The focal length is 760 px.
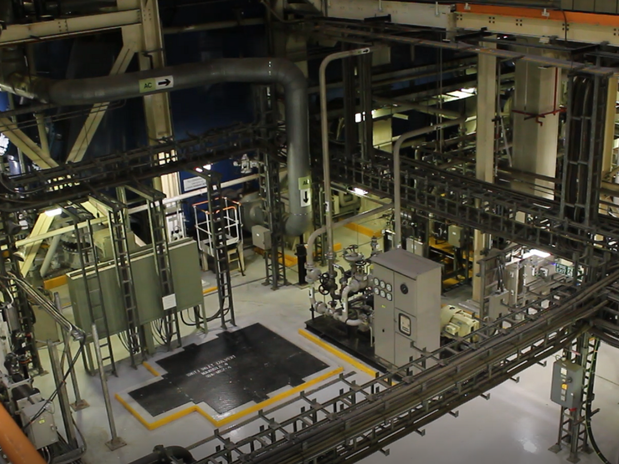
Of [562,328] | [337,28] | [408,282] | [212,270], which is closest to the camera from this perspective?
[562,328]

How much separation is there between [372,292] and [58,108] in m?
7.36

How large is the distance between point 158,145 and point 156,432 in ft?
17.2

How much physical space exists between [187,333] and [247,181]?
13.8 ft

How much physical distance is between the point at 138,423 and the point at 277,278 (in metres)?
5.31

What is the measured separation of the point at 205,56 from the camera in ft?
55.3

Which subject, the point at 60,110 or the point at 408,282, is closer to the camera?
the point at 408,282

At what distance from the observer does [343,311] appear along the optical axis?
1461cm

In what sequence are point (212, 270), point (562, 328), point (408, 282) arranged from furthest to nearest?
point (212, 270) → point (408, 282) → point (562, 328)

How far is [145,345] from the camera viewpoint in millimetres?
14582

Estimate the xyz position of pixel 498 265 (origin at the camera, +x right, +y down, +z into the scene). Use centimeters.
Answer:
(340, 60, 1371)

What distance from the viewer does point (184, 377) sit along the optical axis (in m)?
13.9

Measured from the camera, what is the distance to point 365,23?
48.0 feet

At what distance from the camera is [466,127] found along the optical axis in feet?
63.5

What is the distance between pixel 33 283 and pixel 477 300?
913 cm

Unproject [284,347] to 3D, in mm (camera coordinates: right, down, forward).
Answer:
(-477, 2229, 14723)

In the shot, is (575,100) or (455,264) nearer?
(575,100)

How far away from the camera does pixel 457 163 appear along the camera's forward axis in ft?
53.8

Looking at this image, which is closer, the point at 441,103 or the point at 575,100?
the point at 575,100

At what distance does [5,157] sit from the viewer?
1814 cm

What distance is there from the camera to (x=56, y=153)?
16.7 metres

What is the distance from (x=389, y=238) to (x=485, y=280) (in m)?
3.69

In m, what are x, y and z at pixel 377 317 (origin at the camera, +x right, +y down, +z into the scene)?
(1.19, 1.50, 13.34)
